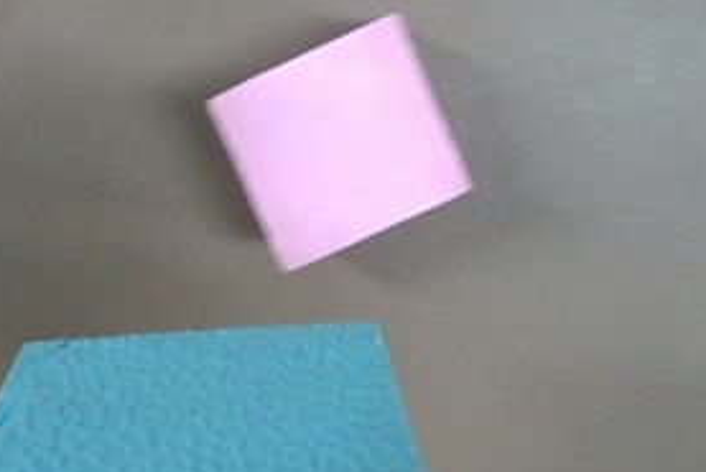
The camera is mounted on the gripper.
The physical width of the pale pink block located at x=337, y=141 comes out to 6.3 centimetres.
